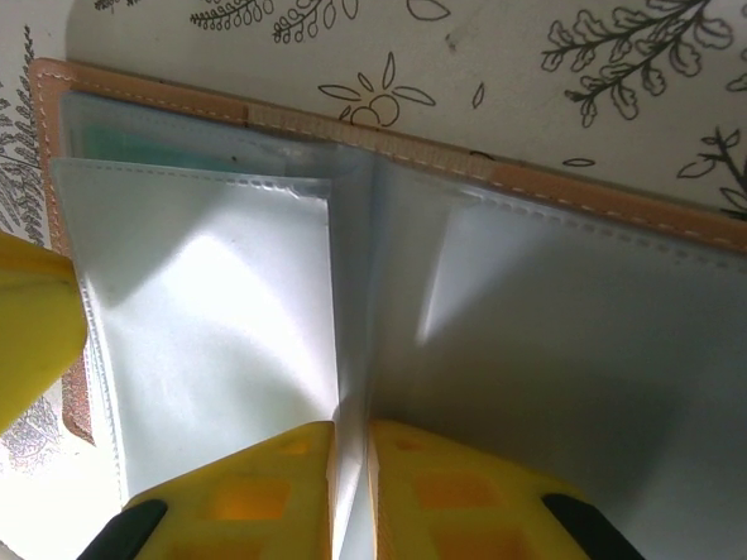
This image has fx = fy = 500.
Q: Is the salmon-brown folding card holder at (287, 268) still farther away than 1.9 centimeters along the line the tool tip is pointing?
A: No.
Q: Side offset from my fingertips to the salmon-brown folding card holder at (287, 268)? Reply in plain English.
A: In the left-right direction, the salmon-brown folding card holder at (287, 268) is displaced from the claw by 1.1 centimeters left.
